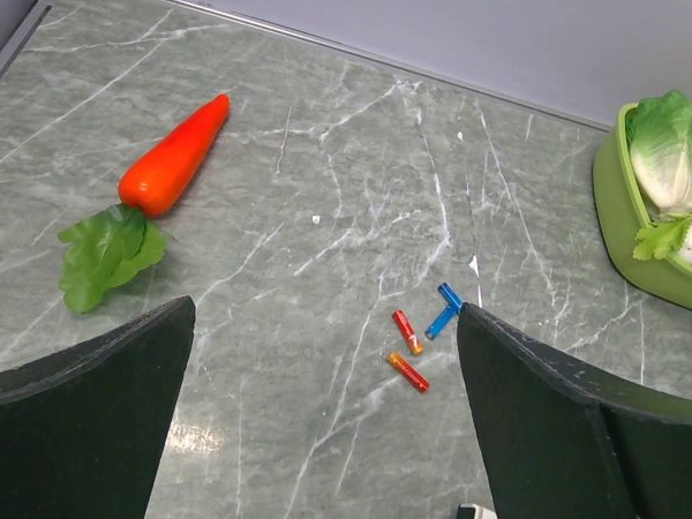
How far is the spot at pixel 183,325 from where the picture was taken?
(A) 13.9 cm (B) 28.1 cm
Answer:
A
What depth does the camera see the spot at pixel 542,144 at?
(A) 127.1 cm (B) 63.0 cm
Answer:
B
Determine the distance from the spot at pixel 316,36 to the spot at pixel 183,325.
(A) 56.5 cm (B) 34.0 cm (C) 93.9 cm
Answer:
A
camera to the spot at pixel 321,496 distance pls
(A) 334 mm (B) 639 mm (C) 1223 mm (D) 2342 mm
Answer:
A
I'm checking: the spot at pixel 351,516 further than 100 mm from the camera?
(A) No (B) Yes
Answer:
B
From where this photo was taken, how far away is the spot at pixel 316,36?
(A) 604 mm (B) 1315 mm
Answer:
A
